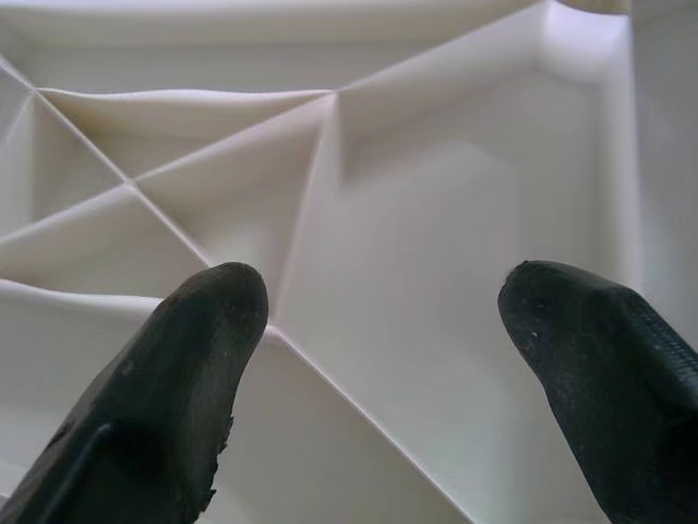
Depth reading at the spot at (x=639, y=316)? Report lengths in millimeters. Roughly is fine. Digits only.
66
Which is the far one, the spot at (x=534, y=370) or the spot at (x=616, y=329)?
spot at (x=534, y=370)
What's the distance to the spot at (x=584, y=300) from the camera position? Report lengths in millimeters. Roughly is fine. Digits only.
73
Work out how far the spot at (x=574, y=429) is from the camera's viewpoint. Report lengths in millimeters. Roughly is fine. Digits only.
76
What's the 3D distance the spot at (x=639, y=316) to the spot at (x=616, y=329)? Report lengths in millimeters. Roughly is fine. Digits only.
4
